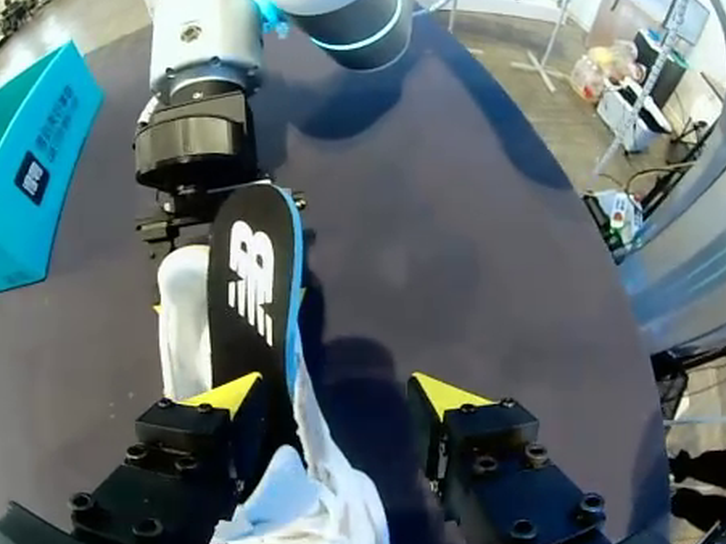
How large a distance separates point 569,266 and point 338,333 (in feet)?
0.785

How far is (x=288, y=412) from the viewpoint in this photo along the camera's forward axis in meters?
0.148

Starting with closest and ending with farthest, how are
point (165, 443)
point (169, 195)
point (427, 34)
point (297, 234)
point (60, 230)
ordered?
point (165, 443)
point (297, 234)
point (169, 195)
point (60, 230)
point (427, 34)

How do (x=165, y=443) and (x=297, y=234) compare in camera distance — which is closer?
(x=165, y=443)

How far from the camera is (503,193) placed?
1.104 feet

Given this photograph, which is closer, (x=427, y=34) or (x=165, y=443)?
(x=165, y=443)

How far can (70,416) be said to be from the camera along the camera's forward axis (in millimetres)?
224

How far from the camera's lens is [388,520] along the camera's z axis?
215 millimetres

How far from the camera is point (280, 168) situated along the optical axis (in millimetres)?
342

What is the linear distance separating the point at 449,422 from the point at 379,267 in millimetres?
221

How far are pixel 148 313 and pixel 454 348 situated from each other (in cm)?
27.8

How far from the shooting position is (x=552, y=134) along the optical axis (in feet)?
4.769

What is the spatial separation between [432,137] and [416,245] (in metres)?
0.145

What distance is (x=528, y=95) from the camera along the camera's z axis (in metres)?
1.574

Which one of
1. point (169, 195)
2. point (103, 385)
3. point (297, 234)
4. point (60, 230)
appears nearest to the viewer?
point (297, 234)

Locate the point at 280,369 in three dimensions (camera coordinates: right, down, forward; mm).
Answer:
(-38, 46, 153)

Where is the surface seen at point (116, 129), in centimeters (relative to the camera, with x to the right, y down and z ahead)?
(-36.4, -20.7, 37.5)

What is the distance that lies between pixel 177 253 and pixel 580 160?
180.1cm

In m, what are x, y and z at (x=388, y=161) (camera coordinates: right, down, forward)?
(0.028, -0.117, 0.349)

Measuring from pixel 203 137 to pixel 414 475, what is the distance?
10.78 inches

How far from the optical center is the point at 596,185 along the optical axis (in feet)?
4.369

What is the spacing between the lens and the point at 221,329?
0.174 m
